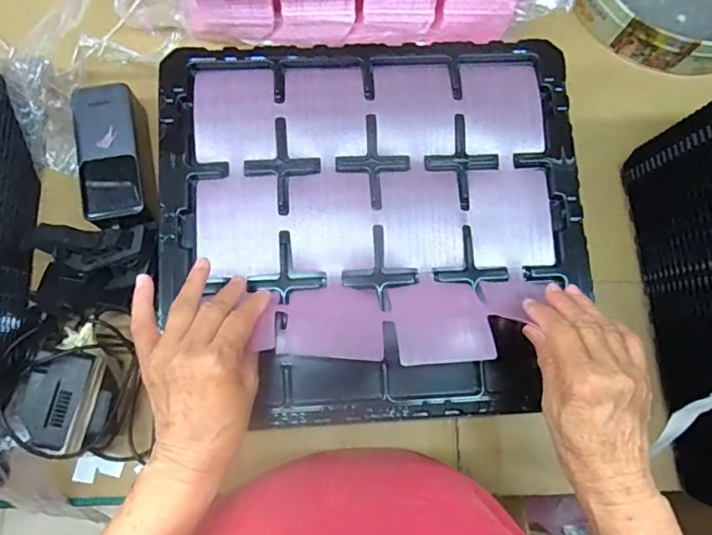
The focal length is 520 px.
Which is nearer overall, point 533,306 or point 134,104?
point 533,306

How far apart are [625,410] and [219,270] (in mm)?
325

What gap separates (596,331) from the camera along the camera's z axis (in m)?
0.360

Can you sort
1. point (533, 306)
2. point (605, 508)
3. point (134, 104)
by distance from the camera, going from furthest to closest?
point (134, 104) > point (533, 306) > point (605, 508)

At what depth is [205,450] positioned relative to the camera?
0.334 m

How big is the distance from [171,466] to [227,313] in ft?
0.346

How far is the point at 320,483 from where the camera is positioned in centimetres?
32.6

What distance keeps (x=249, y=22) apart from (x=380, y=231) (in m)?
0.255

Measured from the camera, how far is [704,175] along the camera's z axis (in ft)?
1.382

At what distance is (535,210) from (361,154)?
16.4cm

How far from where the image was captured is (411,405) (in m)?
0.431

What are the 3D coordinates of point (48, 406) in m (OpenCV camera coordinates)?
(-0.244, 0.110, 0.409)

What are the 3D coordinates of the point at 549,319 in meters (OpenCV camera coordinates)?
(0.139, 0.037, 0.371)

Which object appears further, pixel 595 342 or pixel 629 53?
pixel 629 53

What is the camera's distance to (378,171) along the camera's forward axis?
459 mm

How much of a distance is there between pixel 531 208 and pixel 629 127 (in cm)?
16.7

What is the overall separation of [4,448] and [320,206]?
0.309m

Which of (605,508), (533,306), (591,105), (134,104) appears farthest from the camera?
(591,105)

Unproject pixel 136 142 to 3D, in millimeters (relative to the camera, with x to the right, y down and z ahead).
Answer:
(-201, -115, 474)

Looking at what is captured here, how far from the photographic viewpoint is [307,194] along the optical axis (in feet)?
1.491

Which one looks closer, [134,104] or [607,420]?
[607,420]

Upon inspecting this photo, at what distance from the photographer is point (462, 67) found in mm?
479

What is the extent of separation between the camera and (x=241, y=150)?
0.458 meters
